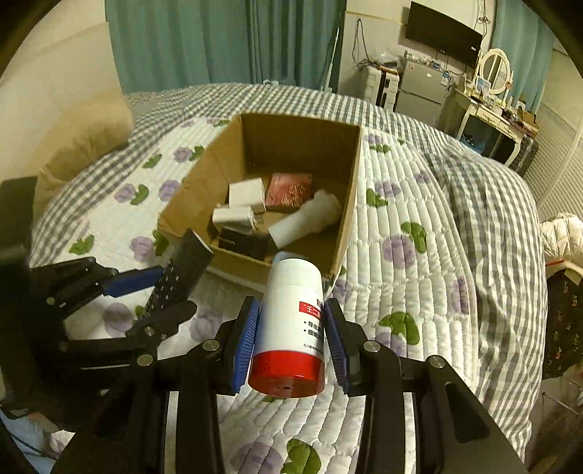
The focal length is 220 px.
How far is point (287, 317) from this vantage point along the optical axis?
0.318 ft

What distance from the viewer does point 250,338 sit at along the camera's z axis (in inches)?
3.52

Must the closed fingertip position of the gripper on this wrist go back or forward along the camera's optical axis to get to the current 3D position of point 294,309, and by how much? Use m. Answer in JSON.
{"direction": "back", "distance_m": 0.028}

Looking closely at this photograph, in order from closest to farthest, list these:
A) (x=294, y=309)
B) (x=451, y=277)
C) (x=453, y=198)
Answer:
(x=294, y=309) < (x=451, y=277) < (x=453, y=198)

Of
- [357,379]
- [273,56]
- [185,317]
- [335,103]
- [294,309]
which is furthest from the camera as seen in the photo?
[273,56]

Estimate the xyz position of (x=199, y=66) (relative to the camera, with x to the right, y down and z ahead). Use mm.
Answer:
(-649, -1266, 1120)

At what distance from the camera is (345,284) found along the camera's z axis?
0.268 meters

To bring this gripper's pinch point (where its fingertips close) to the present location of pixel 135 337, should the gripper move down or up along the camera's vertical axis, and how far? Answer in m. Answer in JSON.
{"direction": "down", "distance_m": 0.019}

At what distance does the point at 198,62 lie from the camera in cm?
109.1

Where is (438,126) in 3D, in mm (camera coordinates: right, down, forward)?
(1428, -1145, 1607)

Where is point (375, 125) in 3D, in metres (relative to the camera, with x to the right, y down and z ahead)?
(0.203, -0.285, 0.454)

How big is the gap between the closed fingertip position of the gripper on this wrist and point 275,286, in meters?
0.021

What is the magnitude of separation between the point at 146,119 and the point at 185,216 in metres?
0.380

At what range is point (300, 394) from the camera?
87 millimetres

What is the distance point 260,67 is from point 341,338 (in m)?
2.557

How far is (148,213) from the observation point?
31.1 cm

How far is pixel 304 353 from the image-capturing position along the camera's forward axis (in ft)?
0.275

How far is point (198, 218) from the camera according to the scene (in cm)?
27.5

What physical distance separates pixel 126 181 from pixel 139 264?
166mm

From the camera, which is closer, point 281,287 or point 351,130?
point 281,287

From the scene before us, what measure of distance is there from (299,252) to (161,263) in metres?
0.195

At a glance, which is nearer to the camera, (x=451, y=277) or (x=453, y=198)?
(x=451, y=277)

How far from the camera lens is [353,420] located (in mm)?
127

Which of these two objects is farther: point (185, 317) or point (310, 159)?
point (310, 159)

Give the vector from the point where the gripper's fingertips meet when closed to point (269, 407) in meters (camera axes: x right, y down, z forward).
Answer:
(-0.020, 0.112, 0.038)

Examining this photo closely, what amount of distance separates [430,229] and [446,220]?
0.029m

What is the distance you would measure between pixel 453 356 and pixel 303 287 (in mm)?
156
